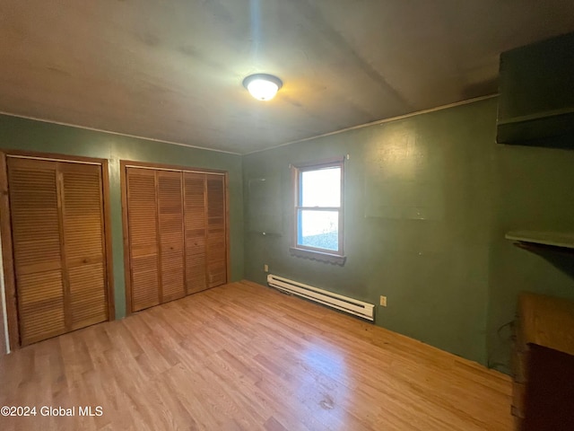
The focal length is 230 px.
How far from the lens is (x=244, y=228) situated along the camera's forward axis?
4324 millimetres

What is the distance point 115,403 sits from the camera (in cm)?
168

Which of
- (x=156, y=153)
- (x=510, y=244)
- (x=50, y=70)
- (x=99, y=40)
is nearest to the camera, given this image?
(x=99, y=40)

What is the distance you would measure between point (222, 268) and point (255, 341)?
1853 mm

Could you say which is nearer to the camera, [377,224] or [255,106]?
[255,106]

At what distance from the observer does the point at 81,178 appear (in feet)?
8.68

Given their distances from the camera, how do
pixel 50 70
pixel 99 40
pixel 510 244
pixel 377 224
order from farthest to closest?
pixel 377 224, pixel 510 244, pixel 50 70, pixel 99 40

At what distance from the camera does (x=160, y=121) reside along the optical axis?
2.51 meters

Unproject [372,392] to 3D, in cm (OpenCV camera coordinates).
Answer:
(64, 133, 176)

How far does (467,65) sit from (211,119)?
85.5 inches

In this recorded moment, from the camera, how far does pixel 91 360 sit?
2.15 m

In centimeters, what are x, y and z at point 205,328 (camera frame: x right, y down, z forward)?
(-93, 128, 268)

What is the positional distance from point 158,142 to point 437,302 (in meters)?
3.83

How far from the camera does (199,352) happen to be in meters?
2.26

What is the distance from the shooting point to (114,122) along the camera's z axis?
2516 millimetres

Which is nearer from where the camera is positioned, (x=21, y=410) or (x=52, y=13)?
(x=52, y=13)

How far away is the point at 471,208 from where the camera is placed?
2037mm

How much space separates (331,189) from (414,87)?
1.54m

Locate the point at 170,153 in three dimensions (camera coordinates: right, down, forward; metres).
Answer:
(-1.66, -0.89, 3.35)

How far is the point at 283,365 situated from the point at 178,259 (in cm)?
223

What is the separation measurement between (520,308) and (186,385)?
2466 millimetres

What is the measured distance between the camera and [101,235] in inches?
111

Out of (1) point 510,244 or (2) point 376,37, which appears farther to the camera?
(1) point 510,244
